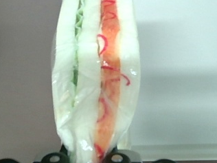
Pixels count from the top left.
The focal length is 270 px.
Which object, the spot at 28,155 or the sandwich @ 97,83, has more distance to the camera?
The spot at 28,155.
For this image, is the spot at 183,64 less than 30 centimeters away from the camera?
No.
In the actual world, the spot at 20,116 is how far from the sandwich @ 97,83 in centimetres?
28.5 centimeters.
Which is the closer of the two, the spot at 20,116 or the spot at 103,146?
The spot at 103,146.
